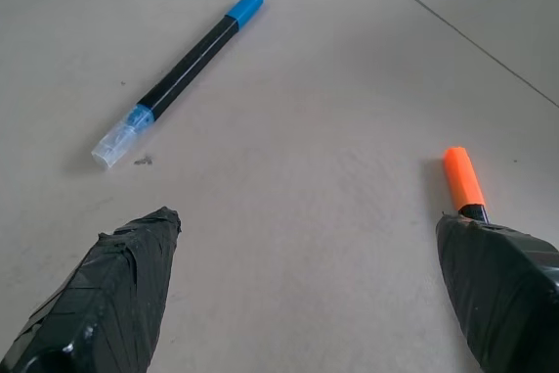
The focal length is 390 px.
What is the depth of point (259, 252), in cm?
15.6
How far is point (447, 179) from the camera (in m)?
0.178
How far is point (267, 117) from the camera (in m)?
0.190
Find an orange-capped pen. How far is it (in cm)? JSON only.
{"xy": [463, 181], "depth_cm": 17.2}
